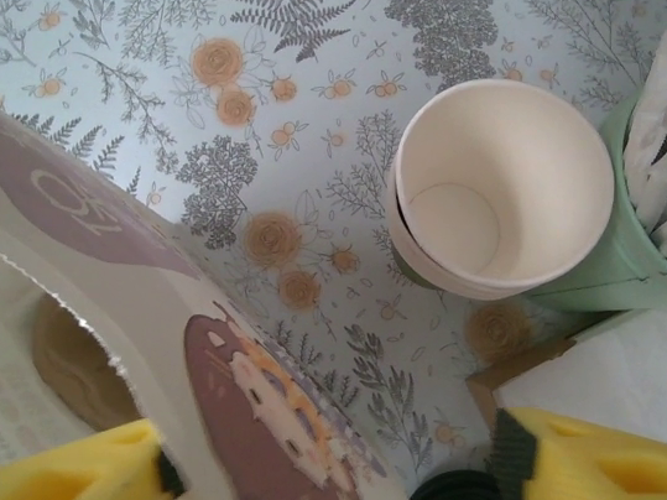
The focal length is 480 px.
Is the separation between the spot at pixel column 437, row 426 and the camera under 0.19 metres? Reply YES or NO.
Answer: NO
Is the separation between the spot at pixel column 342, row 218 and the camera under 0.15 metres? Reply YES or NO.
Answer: NO
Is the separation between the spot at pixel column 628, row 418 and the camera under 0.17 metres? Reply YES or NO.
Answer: NO
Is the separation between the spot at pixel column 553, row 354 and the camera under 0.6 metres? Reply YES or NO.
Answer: YES
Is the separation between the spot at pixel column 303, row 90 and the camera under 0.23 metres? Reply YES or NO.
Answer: NO
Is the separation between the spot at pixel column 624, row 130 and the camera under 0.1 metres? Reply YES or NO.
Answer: NO
